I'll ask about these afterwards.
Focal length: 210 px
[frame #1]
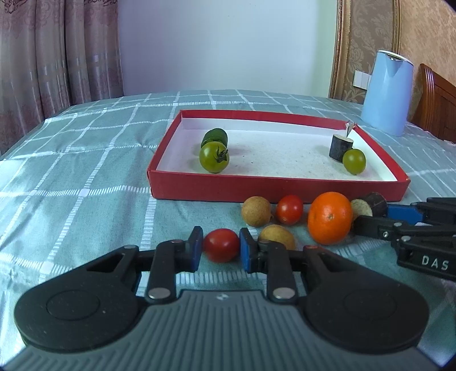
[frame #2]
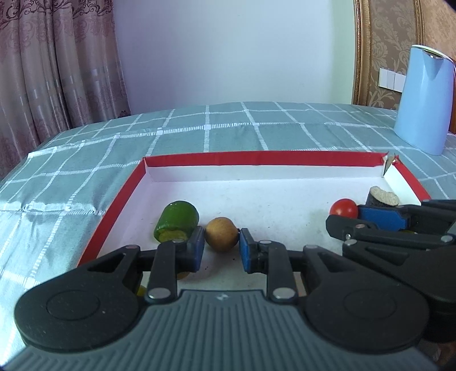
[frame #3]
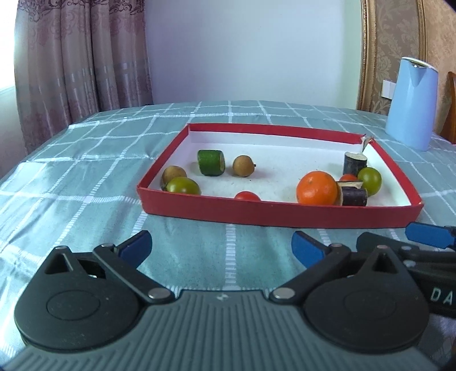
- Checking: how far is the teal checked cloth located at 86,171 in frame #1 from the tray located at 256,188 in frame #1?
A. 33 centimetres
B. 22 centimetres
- B.
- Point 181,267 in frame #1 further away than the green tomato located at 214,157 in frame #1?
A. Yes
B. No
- B.
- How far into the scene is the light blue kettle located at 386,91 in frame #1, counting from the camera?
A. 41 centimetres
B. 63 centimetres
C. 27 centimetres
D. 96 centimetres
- A.
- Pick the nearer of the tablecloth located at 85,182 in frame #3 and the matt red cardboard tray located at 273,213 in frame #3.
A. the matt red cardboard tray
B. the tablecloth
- A.
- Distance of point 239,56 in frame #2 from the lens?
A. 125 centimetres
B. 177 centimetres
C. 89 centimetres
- C.
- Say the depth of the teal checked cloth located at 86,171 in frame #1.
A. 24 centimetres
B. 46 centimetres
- A.
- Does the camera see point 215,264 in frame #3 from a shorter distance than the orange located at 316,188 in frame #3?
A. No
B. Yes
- B.
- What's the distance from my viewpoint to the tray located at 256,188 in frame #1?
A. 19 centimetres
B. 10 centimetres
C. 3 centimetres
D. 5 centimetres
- A.
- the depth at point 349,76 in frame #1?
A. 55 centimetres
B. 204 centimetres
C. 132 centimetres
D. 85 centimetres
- D.
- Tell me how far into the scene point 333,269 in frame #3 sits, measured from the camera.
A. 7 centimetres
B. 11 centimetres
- A.
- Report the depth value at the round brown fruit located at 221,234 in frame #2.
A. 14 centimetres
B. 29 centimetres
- A.
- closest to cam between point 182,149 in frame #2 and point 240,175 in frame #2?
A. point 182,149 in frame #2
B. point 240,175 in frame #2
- B.
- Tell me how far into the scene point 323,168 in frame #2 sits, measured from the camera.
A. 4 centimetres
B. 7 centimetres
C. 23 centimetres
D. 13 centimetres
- C.
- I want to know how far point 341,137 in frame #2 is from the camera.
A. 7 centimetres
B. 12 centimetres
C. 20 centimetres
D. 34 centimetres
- D.
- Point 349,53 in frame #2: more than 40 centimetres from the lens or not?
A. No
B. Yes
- B.
